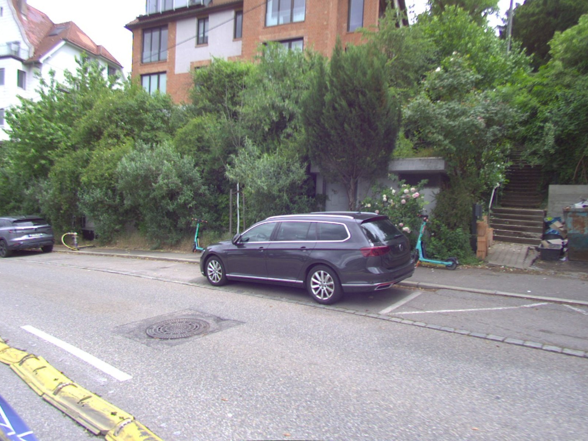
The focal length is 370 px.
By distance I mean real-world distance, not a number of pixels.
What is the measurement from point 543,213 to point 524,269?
5109mm

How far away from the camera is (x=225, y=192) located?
14128mm

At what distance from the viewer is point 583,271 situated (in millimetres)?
7671

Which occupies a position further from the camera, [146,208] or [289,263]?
[146,208]

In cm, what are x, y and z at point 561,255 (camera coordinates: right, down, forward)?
(698, 89, 973)

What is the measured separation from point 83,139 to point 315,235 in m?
17.0

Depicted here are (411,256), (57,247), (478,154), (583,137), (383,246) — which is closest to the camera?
(383,246)

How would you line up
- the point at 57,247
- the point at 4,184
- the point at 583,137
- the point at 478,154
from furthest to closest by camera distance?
the point at 4,184, the point at 57,247, the point at 583,137, the point at 478,154

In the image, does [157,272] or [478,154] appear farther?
[478,154]

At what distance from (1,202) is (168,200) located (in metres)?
13.2

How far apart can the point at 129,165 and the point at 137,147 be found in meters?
0.94

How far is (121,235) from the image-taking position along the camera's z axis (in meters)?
16.4

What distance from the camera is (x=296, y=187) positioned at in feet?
34.7

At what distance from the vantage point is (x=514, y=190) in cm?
1583

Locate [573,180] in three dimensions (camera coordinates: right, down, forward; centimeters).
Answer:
(965, -135, 1287)

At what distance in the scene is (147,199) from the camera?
13.6 meters

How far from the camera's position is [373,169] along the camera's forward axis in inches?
367

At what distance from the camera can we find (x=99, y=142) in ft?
59.0

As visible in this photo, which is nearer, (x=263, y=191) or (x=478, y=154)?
(x=263, y=191)

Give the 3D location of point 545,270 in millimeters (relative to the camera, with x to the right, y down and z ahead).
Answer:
(5386, 1046, 7986)

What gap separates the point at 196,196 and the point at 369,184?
711cm

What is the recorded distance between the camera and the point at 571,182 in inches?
518

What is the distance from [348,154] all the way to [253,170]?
2.83 metres
